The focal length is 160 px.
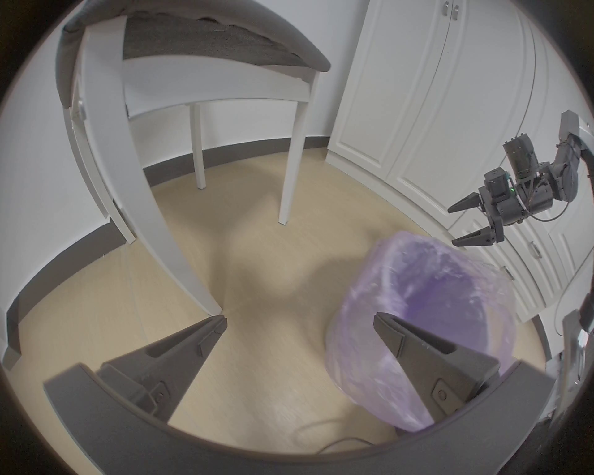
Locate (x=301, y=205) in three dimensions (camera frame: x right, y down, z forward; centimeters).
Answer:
(1.7, -12.7, 60.7)

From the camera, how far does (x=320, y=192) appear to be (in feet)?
2.272

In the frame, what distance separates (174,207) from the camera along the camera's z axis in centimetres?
47.7

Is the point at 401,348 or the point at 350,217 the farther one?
the point at 350,217

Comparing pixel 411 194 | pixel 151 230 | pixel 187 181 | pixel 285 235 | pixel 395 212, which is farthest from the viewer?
pixel 395 212

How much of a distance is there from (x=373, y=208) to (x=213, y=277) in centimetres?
70.5

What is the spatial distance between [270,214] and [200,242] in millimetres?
242

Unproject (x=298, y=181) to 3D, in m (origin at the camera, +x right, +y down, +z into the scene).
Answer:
(0.007, -0.267, 0.727)

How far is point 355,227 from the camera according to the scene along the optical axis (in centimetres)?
58.3

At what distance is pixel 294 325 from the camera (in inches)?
12.81

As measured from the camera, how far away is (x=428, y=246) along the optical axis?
21.7 centimetres

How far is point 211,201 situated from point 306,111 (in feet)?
1.417

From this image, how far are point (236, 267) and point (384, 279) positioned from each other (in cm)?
34.2

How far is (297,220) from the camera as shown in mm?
548

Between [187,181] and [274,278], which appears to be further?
[187,181]

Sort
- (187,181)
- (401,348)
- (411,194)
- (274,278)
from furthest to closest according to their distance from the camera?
(411,194)
(187,181)
(274,278)
(401,348)

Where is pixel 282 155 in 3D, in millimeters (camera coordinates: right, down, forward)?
(-86, -504, 906)

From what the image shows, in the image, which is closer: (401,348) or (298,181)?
(401,348)

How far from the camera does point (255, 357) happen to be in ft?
0.874

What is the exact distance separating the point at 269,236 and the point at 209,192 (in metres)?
0.318

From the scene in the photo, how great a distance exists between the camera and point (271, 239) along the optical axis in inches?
18.50

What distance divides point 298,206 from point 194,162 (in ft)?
1.377

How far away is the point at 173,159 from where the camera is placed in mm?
526
